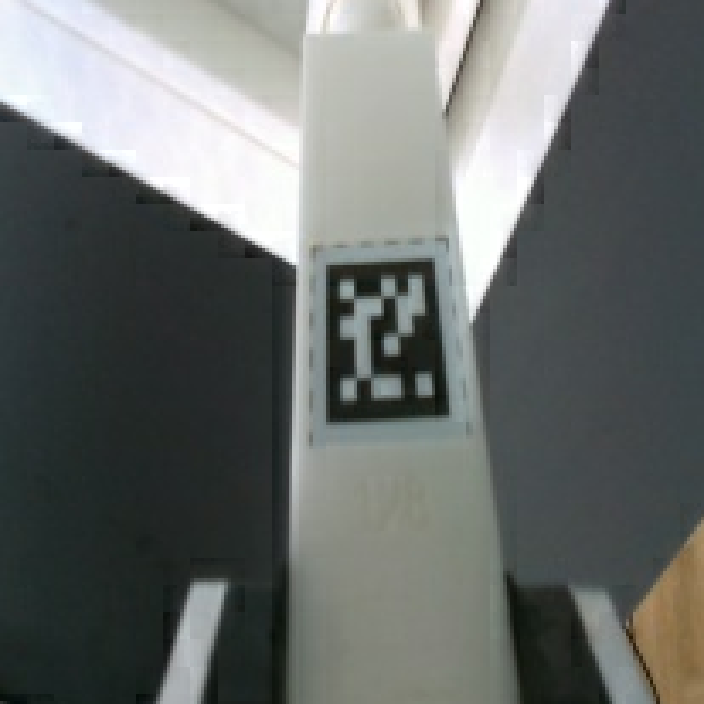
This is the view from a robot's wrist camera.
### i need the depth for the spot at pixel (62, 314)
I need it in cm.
Close to 22.3 cm.

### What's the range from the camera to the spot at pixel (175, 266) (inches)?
I'd estimate 8.4 in.

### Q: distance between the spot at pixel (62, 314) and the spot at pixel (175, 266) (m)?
Around 0.051 m, point to point.

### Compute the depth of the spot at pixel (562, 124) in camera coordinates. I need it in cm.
It's about 18.9 cm away.

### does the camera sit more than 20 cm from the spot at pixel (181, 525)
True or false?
true

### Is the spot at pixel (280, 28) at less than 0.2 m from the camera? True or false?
true

